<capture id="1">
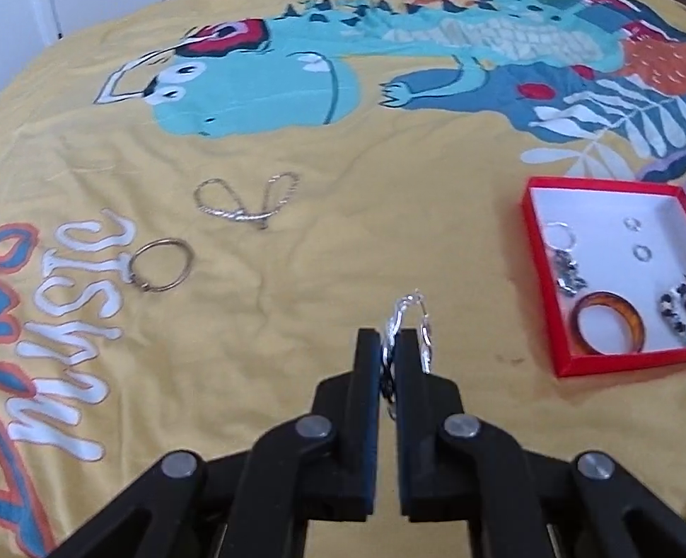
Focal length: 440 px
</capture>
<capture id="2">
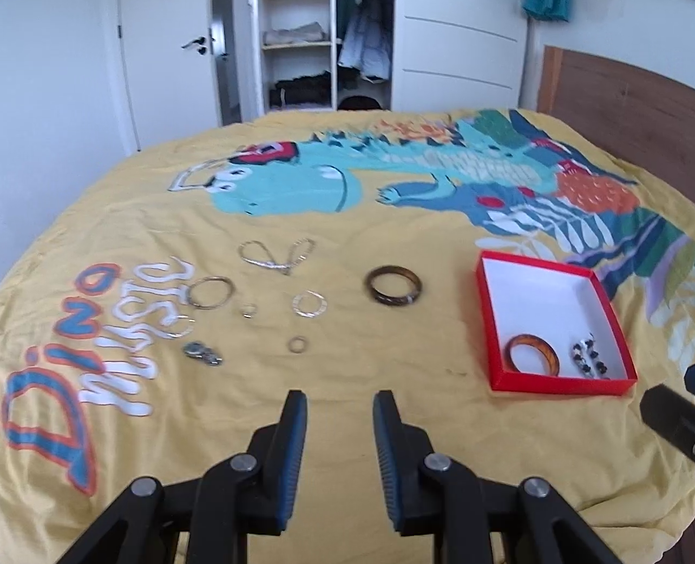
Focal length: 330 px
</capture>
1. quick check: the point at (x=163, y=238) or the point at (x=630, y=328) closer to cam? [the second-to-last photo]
the point at (x=630, y=328)
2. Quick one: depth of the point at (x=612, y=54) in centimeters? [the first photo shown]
64.7cm
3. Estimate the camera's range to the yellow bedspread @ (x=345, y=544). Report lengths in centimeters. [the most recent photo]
19.8cm
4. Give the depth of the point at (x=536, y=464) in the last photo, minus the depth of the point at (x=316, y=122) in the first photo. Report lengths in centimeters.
-29.1cm
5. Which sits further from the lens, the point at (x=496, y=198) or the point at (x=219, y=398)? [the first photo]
the point at (x=496, y=198)
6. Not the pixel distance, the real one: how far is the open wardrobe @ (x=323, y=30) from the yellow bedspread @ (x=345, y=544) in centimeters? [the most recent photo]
193.0cm
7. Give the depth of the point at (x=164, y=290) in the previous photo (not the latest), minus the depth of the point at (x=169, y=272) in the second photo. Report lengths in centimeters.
-6.9cm
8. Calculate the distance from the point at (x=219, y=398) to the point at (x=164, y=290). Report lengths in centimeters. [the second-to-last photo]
13.1cm
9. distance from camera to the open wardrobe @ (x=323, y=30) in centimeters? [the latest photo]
137.3cm
